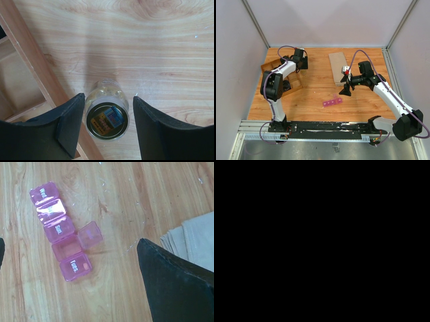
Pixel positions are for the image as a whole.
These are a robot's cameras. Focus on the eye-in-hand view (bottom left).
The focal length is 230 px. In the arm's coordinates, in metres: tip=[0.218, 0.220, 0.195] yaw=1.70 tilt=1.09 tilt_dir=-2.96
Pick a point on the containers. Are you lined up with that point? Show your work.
Containers: pixel (61, 231)
Where the gripper would land if lowered vertically: (85, 256)
Gap right in the picture: about -0.033 m
Gap up in the picture: about 0.035 m
Picture right, in the arm's axes = (cos(yaw), sin(yaw)) = (cos(1.70), sin(1.70)) = (-0.129, 0.992)
Picture up, in the arm's axes = (-sin(yaw), cos(yaw)) = (-0.992, -0.129)
Move = gap right * picture right + gap up * picture up = -0.033 * (-0.129, 0.992) + 0.035 * (-0.992, -0.129) = (-0.030, -0.037) m
Target = tip + move = (0.218, 0.220) + (-0.030, -0.037) = (0.188, 0.183) m
Distance to move = sqrt((-0.030)^2 + (-0.037)^2) = 0.048 m
Lined up (within 0.02 m)? 0.048 >= 0.02, so no
